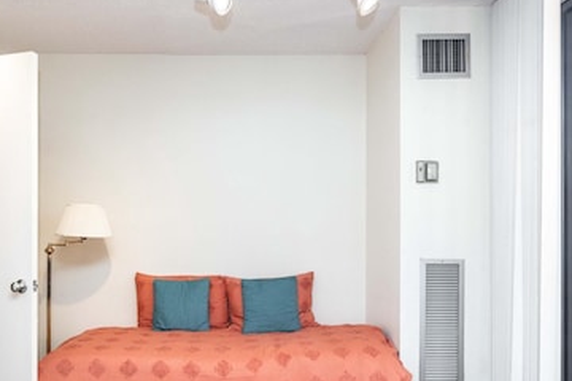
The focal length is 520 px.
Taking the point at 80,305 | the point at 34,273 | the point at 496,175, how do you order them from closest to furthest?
1. the point at 34,273
2. the point at 496,175
3. the point at 80,305

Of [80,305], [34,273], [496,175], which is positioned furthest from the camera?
[80,305]

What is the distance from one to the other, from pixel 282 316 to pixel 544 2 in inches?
91.3

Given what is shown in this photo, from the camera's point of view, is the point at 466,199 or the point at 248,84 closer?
the point at 466,199

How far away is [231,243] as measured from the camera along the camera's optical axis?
3.90 m

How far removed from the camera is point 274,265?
12.9ft

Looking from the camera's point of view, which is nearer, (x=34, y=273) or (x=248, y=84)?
(x=34, y=273)

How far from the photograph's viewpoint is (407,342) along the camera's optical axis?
10.2ft

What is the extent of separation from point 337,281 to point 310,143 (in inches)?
41.7

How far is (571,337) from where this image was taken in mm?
2832

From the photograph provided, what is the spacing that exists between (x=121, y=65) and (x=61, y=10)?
83 centimetres

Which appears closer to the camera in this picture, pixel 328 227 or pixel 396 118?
pixel 396 118

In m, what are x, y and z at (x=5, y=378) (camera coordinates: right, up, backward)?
(-1.45, -0.97, -2.53)

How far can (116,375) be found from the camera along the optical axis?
274cm

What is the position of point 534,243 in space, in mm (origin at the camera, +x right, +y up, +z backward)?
(1228, -273, -2710)

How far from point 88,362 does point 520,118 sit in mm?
2659

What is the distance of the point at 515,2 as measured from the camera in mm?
2968

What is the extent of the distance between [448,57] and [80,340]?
2.83 metres

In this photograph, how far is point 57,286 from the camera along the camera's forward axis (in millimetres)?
3758

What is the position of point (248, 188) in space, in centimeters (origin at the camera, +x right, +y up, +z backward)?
(-29, 1, -396)

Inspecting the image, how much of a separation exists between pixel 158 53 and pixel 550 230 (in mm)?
2841

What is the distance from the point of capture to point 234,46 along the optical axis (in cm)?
383

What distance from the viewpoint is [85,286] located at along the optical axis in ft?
12.3
